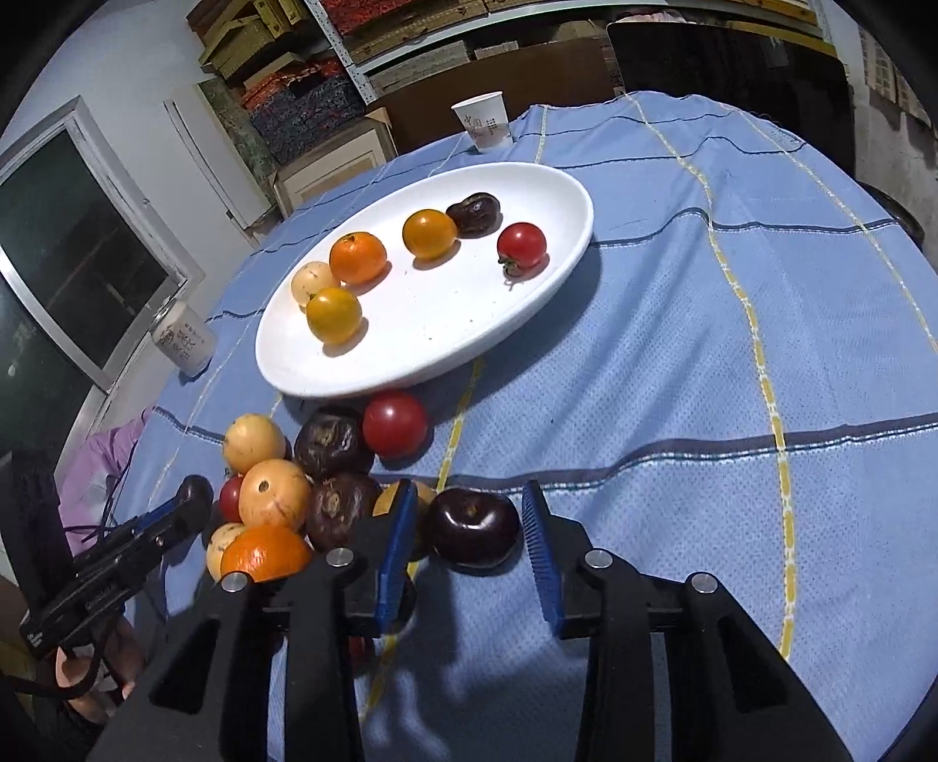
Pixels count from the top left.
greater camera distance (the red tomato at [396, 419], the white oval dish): The white oval dish.
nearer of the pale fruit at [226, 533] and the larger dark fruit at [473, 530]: The larger dark fruit.
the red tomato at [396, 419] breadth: 3.0 centimeters.
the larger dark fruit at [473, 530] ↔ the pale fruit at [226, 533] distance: 13.5 centimeters.
